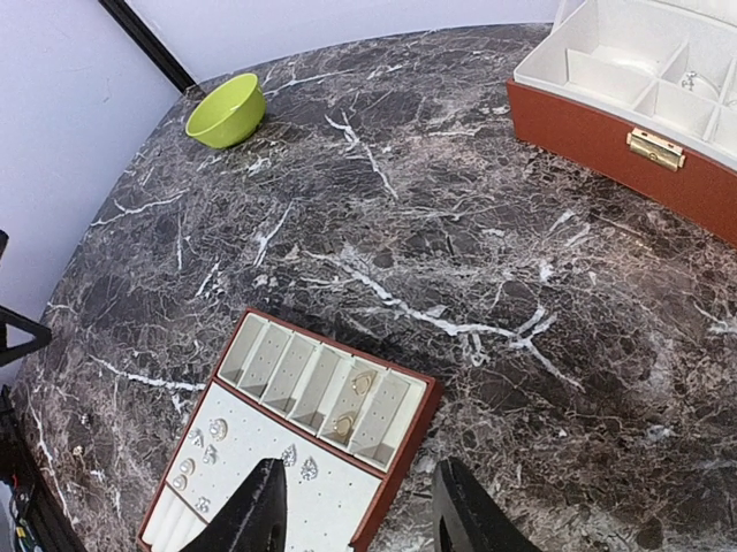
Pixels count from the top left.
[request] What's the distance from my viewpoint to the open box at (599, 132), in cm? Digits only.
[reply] 21.1
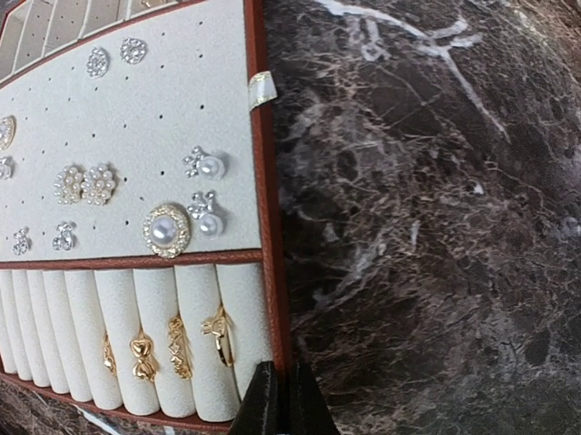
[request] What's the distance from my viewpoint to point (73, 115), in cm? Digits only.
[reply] 9.7
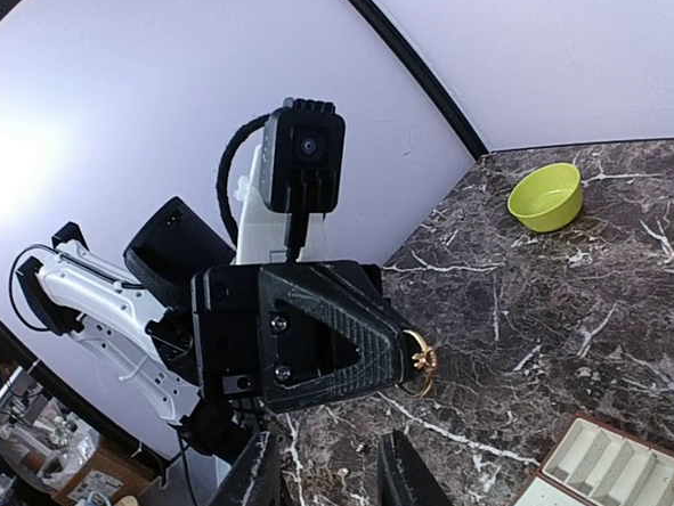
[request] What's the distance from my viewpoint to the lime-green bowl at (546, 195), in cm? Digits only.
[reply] 51.5
